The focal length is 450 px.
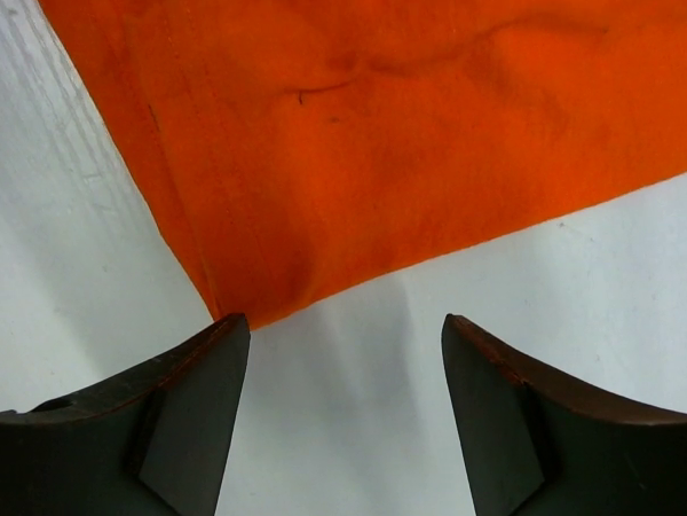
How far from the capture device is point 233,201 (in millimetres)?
157

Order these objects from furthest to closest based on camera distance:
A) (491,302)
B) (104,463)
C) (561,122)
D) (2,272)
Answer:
(491,302), (561,122), (2,272), (104,463)

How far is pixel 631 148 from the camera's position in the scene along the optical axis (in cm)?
18.6

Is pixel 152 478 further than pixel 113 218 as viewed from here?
No

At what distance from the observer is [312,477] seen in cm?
20.5

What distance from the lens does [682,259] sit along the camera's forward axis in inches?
8.37

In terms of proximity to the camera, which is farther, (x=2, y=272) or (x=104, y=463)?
(x=2, y=272)

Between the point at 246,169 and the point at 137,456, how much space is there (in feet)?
0.34

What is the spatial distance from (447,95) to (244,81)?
0.07m

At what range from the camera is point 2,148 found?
14.2 cm

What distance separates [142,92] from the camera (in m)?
0.14

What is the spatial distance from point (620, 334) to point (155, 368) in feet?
0.70

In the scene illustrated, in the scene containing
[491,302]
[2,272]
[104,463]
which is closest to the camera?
[104,463]

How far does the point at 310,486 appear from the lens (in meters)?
0.21

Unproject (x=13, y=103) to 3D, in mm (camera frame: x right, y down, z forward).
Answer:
(-103, -48, 139)

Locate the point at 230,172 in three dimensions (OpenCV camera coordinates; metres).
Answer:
(-0.038, -0.029, 0.154)

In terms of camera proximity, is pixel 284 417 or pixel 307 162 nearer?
pixel 307 162

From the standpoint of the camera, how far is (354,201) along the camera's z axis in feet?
0.55

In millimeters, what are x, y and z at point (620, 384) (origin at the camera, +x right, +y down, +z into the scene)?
(141, 65, 228)

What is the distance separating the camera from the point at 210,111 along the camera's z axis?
0.485ft

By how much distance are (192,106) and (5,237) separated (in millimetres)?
78

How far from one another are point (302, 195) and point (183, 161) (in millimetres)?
42

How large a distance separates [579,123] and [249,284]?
14.4cm
